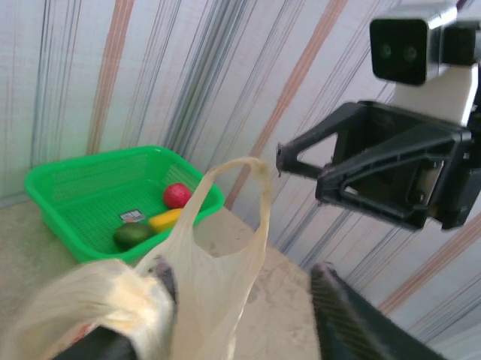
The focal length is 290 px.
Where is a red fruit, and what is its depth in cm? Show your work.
Location: (177, 194)
Edge pixels: (167, 205), (186, 186)
Size in pixels = √((186 - 167)² + (205 - 186)²) = 27 px
Real size ≈ 6.7 cm
Depth = focal length · real size / size in pixels = 290 · 6.7 / 27 = 72.0 cm
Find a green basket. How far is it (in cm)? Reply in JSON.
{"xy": [83, 194], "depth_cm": 65.2}
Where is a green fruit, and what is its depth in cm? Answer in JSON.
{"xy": [131, 234], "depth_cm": 56.6}
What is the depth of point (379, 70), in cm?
19.4
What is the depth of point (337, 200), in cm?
16.4
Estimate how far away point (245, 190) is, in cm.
89.8
